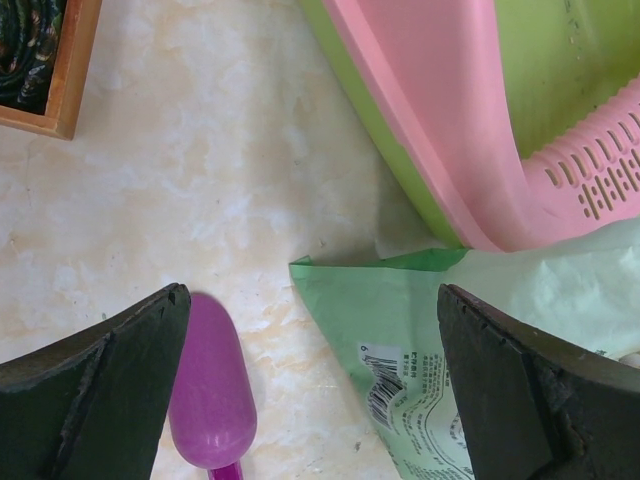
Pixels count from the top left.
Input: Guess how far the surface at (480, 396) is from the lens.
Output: Depth: 0.113 m.
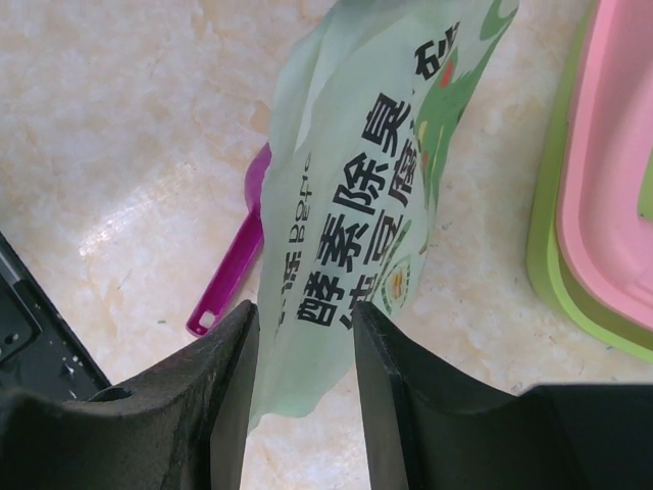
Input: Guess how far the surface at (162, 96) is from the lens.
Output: Depth: 0.398 m.
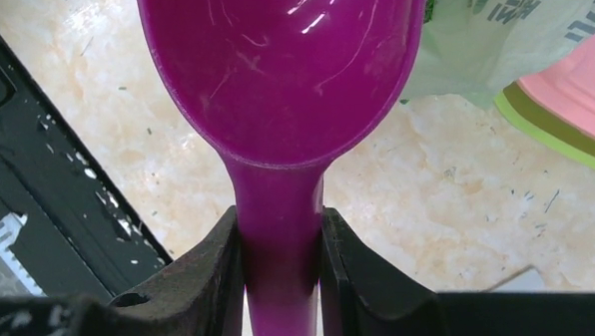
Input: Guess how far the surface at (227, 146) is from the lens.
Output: Depth: 0.096 m.
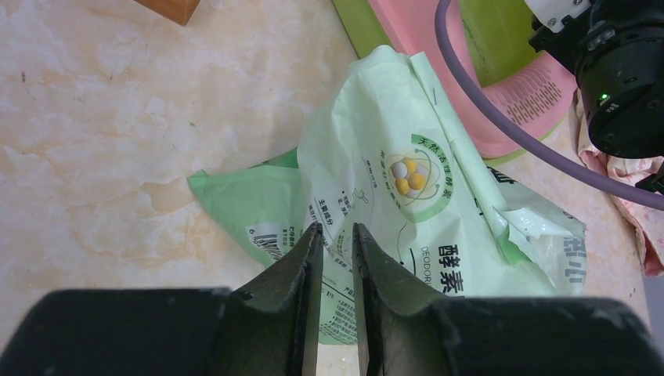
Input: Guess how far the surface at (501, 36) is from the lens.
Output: Depth: 0.498 m.
